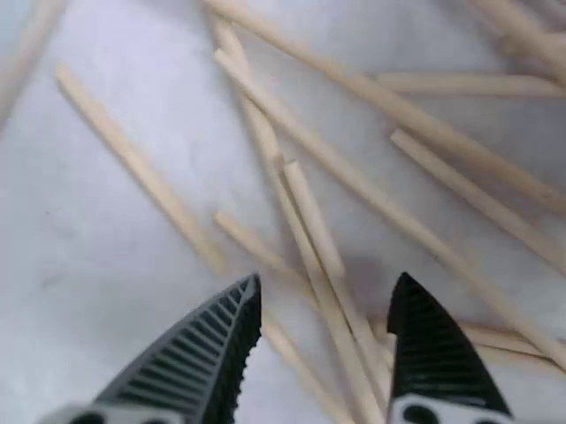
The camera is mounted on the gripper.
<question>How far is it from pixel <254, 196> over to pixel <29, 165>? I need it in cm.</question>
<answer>approximately 6.9 cm</answer>
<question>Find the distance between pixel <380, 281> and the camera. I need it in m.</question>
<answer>approximately 0.128 m</answer>
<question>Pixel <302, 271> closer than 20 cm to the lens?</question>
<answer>yep</answer>
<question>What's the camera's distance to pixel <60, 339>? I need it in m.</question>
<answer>approximately 0.138 m</answer>
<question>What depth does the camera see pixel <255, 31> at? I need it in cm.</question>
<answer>approximately 11.0 cm</answer>
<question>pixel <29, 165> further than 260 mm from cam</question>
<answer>nope</answer>
